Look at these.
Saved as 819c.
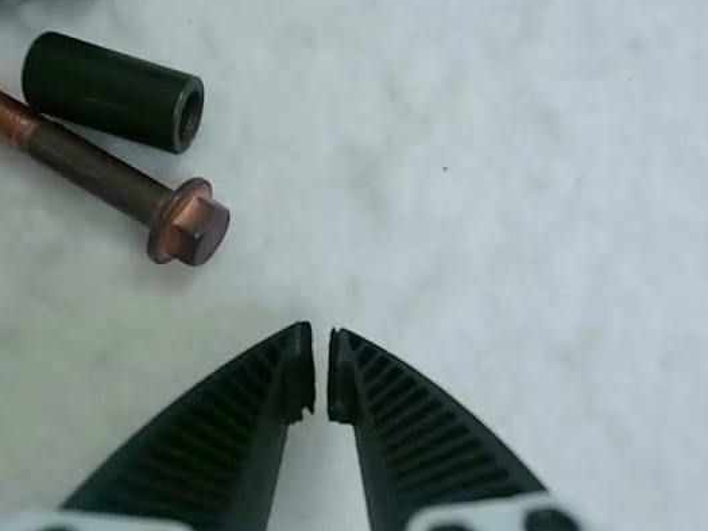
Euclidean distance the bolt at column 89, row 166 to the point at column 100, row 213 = 1.2 centimetres
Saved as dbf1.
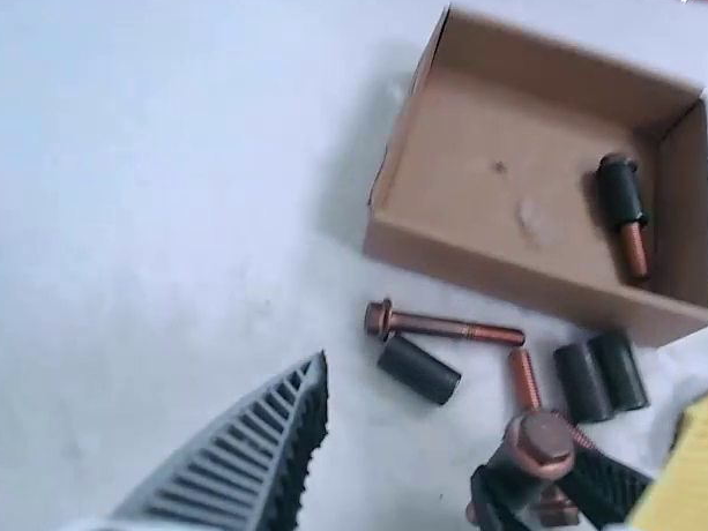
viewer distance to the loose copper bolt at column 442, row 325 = 23.9 centimetres
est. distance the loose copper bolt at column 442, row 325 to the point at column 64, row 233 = 18.7 centimetres
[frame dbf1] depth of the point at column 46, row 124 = 28.7 centimetres
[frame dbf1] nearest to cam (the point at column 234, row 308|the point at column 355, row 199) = the point at column 234, row 308
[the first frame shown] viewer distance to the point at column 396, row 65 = 14.3 centimetres
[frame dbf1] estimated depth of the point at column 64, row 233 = 25.4 centimetres
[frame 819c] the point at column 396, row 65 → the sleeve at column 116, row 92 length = 6.3 centimetres
